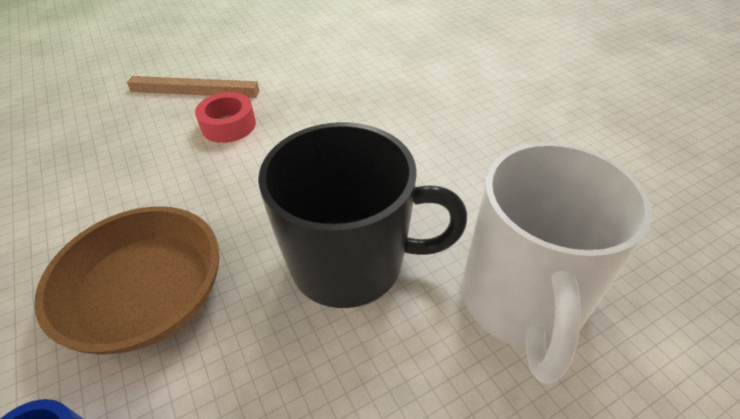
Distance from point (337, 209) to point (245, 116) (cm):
13 cm
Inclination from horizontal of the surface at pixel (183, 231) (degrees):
60 deg
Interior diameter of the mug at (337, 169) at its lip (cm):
8 cm
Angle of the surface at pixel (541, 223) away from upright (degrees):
0 deg
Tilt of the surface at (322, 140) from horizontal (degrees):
89 deg
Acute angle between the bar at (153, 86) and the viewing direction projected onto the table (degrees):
83 deg
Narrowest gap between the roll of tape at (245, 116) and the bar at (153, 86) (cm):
2 cm
